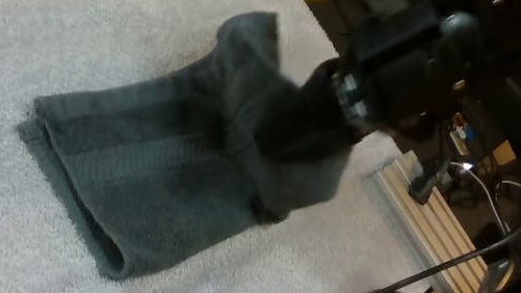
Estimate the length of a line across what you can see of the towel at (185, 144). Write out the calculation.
Real span ≈ 14.2 cm
Endpoints: (157, 78), (225, 238)
Span in the image = √((225 − 157)² + (238 − 78)²) = 174 px
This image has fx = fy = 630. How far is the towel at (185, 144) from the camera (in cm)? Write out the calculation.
Depth = focal length × real span ÷ span in the image = 630 × 14.2 ÷ 174 = 51.4 cm
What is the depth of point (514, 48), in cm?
34.6
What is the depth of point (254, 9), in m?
0.656
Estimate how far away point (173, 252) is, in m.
0.458
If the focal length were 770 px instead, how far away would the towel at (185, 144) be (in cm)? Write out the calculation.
Depth = focal length × real span ÷ span in the image = 770 × 14.2 ÷ 174 = 62.8 cm
